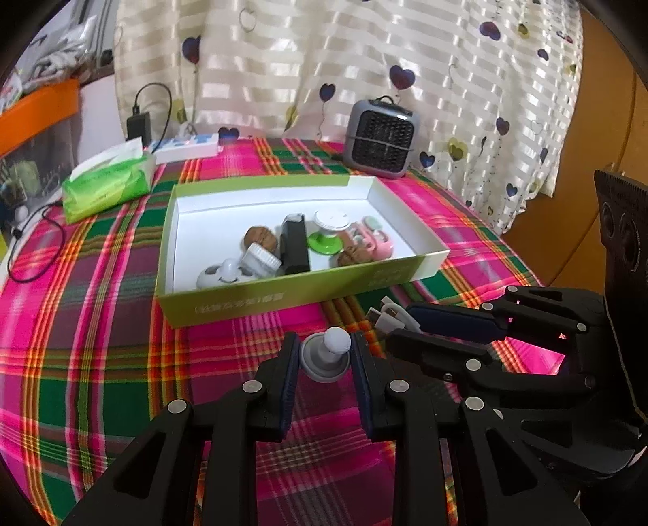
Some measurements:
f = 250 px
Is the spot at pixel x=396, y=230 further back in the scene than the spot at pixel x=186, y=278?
yes
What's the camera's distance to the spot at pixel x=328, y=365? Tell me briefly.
That's 11.0 cm.
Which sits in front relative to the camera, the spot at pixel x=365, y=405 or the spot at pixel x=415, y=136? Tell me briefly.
Going with the spot at pixel x=365, y=405.
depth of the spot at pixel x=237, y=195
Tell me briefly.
24.5 cm.
